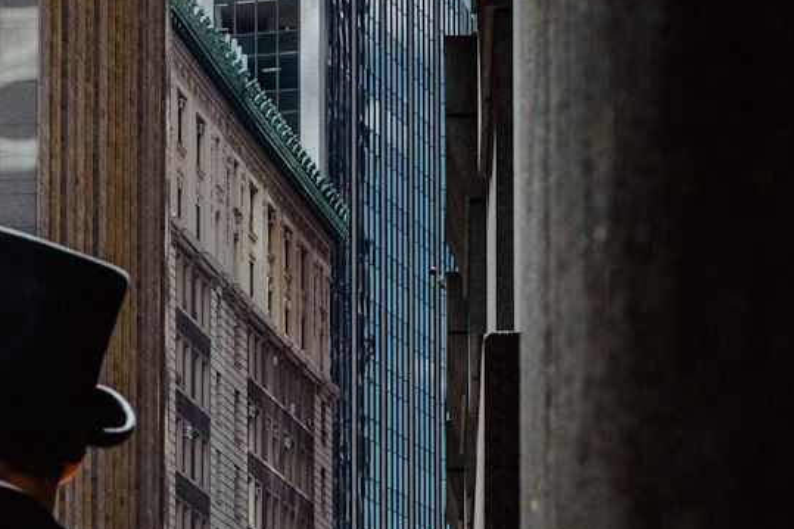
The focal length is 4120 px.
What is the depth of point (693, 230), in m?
2.840
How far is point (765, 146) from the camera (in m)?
2.834
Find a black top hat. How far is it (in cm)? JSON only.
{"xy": [44, 339], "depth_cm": 303.1}
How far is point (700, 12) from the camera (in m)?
2.839
